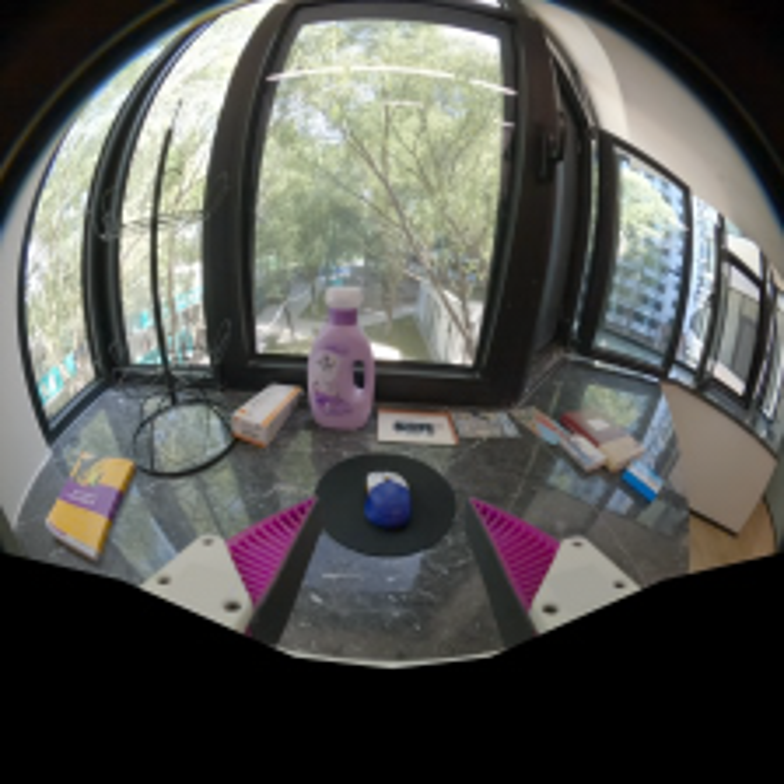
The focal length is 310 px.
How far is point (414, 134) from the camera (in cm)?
46.4
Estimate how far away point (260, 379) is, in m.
0.668
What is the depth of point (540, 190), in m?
0.456
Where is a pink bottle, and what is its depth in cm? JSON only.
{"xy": [341, 341], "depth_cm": 52.7}
